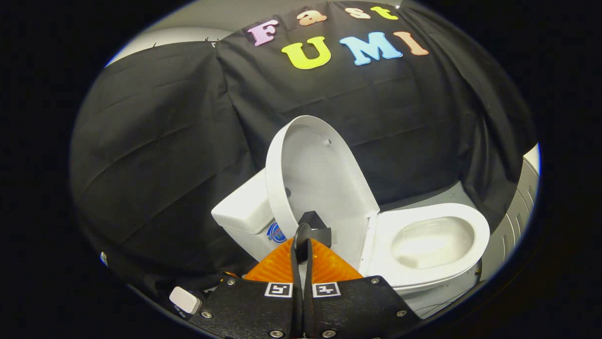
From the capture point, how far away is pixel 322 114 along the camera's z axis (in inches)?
39.92

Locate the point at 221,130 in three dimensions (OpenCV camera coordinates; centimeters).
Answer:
(-52.4, -29.6, 94.1)

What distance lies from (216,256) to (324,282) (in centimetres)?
92.2

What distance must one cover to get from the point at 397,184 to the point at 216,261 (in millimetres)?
1350

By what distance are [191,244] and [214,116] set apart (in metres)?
0.898

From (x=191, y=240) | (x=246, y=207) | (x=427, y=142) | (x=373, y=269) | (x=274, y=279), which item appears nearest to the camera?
(x=274, y=279)

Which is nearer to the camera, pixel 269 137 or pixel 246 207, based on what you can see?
pixel 246 207

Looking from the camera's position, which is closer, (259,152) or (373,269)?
(373,269)

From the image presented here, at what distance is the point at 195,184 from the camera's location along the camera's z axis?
744 mm

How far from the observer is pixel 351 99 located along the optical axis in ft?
3.072

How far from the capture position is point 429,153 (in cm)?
89.8

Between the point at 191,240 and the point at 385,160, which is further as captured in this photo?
the point at 385,160

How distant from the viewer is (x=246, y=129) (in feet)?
3.528

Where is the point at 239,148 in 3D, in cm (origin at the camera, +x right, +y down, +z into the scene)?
(-41.5, -16.4, 103.6)

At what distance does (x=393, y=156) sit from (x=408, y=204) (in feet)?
1.485

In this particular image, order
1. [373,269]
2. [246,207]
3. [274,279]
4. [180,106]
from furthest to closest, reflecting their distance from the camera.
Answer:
[180,106], [373,269], [246,207], [274,279]

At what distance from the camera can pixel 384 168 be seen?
1040 mm

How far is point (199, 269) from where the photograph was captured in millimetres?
566

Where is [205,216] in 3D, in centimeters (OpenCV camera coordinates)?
(-52.6, 28.7, 73.9)

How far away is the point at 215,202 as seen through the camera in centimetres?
81.8

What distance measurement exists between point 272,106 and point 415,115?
0.996 metres

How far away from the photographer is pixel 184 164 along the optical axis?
0.713 metres

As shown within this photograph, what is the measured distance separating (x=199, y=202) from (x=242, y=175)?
1.182ft
